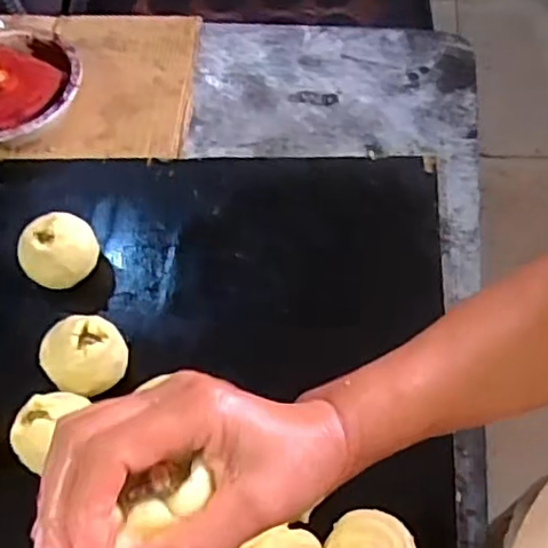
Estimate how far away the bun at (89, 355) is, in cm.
67.3
